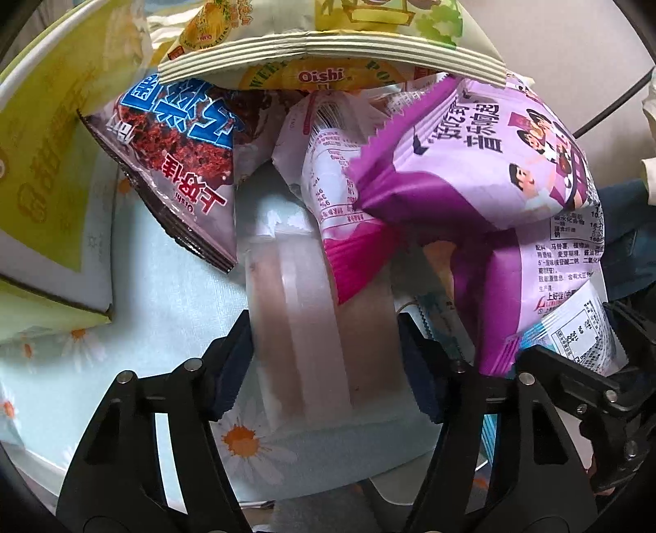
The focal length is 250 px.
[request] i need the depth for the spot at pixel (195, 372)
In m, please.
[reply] approximately 0.068 m
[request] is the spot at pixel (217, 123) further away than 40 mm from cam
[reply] yes
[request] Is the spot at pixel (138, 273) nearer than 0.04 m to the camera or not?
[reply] no
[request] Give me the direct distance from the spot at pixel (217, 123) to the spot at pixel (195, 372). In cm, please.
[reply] approximately 9.1 cm
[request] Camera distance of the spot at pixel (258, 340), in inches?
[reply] approximately 3.8 in
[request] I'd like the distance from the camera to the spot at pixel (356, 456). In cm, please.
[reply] approximately 9.3 cm
